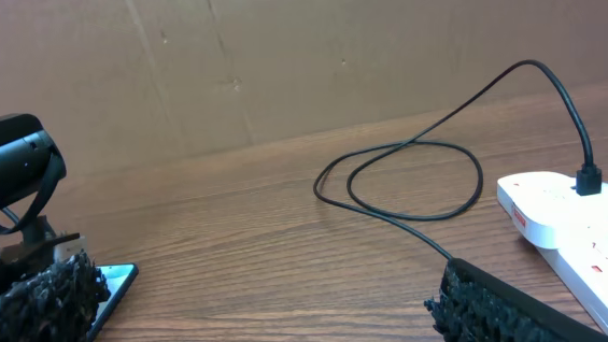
The TCP must translate sideways to align with the phone, by 17.7 centimetres to the left.
Along the tool axis, the phone sits beyond the tool tip by 22.8 centimetres.
